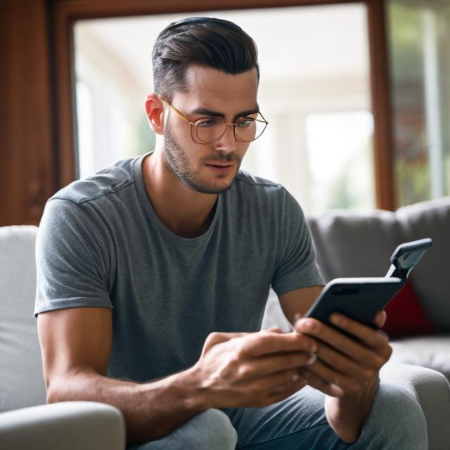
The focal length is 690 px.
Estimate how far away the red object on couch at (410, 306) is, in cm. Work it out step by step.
Opposite edges: (407, 281), (433, 332)
Real size ~ 21.8 cm
Apparent size = sqrt((433 - 407)**2 + (332 - 281)**2) = 57 px
Distance from the camera = focal length * real size / apparent size = 690 * 21.8 / 57 = 263.9 cm
